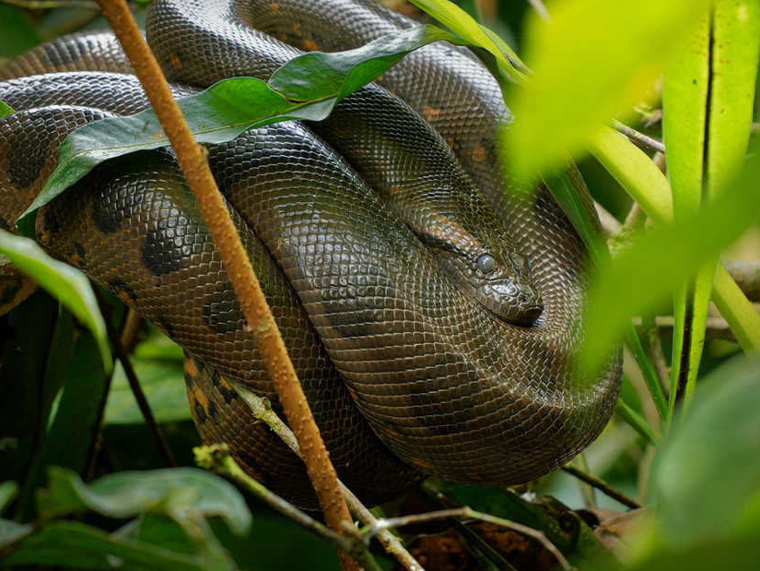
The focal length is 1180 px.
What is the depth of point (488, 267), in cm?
116.7
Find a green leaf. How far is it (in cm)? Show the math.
Location: (239, 106)
Edges: (21, 216), (450, 36)
Span in the image = √((450 − 21)² + (216 − 36)²) = 465 px
Real span ≈ 35.8 cm
Depth = focal length × real span / span in the image = 1180 × 35.8 / 465 = 90.8 cm
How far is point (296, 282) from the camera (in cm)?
97.3
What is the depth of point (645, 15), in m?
0.538
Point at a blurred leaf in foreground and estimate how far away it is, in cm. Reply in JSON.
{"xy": [758, 444], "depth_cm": 55.8}
